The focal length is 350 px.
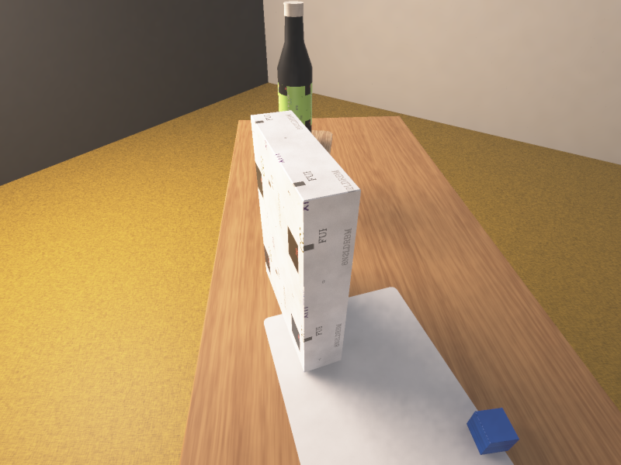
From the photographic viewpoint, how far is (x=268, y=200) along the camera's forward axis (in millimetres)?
435

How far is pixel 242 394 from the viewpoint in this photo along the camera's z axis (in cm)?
43.8

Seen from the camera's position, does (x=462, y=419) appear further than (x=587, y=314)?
No

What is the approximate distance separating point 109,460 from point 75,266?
1042 millimetres

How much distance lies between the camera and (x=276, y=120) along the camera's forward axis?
417mm

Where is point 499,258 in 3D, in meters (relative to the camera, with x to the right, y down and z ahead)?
(0.340, 0.047, 0.632)

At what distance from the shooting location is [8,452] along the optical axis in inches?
45.26

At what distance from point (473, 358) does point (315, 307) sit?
0.255 metres

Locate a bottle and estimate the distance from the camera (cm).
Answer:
(295, 67), 57.2 cm

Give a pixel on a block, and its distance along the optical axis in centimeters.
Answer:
(492,431), 37.6 centimeters

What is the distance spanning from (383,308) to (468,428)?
0.188 m

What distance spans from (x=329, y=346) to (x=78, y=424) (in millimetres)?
1247

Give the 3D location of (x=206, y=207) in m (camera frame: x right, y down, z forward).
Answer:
(-0.654, -0.159, 2.219)

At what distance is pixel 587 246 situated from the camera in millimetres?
1958

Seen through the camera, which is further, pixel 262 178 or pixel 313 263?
pixel 262 178

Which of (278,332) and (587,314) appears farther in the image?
(587,314)

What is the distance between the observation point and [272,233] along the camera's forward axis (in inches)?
18.33

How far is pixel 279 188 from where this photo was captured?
0.365m

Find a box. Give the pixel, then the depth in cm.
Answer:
[306,233], 31.1 cm

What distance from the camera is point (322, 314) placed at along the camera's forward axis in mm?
394
